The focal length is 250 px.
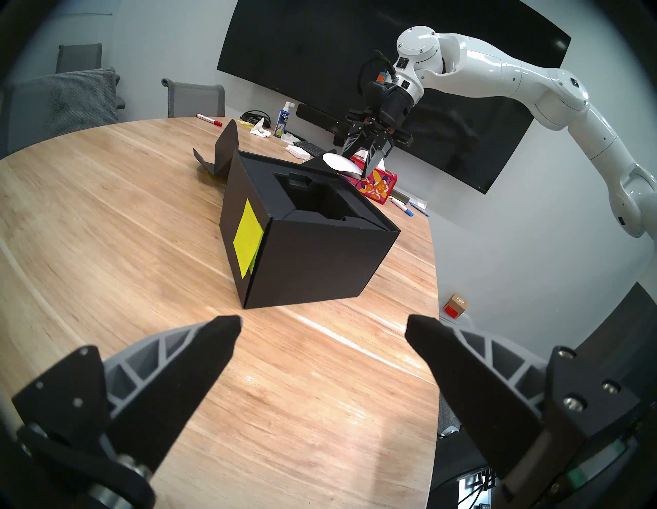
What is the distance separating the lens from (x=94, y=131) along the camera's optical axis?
0.582 meters

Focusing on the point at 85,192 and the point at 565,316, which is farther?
the point at 565,316

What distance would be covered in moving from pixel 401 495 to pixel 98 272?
459 millimetres

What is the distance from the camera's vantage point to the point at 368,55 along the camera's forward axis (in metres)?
1.075

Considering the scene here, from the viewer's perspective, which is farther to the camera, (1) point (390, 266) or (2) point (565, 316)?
(2) point (565, 316)

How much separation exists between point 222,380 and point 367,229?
0.864ft

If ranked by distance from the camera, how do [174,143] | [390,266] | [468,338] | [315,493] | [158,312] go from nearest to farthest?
[468,338], [315,493], [158,312], [390,266], [174,143]

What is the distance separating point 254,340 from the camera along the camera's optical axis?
0.317 meters

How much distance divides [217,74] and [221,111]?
1.225 ft

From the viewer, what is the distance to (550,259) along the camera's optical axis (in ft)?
4.382

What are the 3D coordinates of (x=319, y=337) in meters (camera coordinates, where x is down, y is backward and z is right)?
(0.124, -0.362, -0.011)

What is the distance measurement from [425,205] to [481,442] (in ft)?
4.523

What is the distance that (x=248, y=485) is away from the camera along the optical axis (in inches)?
7.45

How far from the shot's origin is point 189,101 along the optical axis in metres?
1.030

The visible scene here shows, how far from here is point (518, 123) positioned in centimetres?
100.2

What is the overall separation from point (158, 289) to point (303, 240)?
0.683ft

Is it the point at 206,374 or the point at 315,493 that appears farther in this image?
the point at 315,493

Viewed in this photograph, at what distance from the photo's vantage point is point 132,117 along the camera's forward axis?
1.701m

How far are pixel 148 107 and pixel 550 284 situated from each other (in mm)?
3082

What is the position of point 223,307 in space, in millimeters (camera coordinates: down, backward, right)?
(76, -335, -142)

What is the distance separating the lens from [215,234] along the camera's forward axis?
0.454 meters

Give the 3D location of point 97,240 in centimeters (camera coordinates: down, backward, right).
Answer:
(-1.9, -32.6, -34.6)

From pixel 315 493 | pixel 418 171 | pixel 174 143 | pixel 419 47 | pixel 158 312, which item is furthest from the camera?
pixel 418 171
